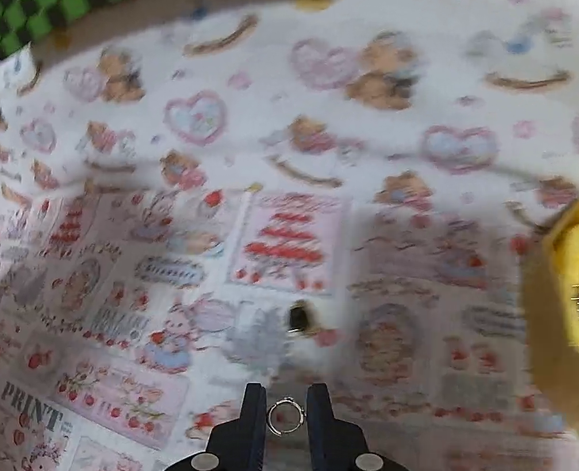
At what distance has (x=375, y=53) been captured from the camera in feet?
0.424

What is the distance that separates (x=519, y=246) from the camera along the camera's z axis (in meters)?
0.163

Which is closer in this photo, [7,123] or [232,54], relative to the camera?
[232,54]

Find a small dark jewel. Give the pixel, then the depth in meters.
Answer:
(300,315), 0.155 meters

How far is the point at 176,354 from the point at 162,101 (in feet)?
0.426

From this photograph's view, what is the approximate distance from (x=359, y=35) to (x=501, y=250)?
125mm

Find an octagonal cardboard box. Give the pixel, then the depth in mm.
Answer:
(568, 370), 96 mm

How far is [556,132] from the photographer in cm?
12.4

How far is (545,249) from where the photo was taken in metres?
0.124

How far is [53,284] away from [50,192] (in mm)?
100

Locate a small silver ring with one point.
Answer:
(286, 416)

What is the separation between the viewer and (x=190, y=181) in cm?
21.3

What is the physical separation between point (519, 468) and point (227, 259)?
0.553 ft

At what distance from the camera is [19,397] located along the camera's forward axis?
0.134 metres

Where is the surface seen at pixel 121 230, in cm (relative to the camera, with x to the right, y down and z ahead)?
(-10.7, -0.7, 20.9)

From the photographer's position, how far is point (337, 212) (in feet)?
0.606

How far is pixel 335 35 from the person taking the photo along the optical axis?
0.128m

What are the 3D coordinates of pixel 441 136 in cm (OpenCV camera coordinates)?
(6.9, -4.8, 14.9)

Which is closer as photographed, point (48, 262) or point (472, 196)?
point (472, 196)
